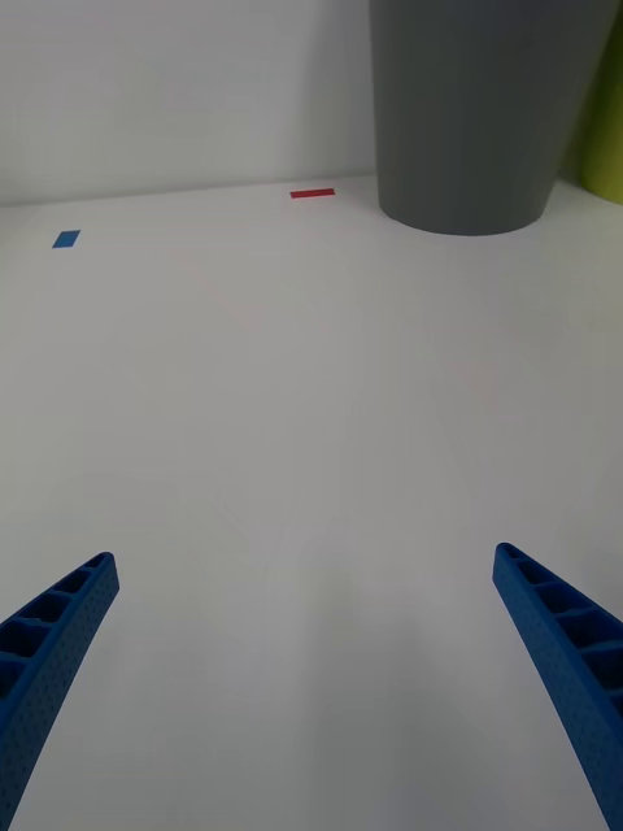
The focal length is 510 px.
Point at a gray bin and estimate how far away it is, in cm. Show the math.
Pixel: (464, 117)
Opposite edges: (375, 117), (575, 117)
Size in pixels = 575 - 375 = 200 px
True size ≈ 15.7 cm
Distance from the camera = focal length · true size / size in pixels = 510 · 15.7 / 200 = 40.0 cm
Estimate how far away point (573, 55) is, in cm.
35.1
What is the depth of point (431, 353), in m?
0.320
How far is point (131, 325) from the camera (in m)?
0.363
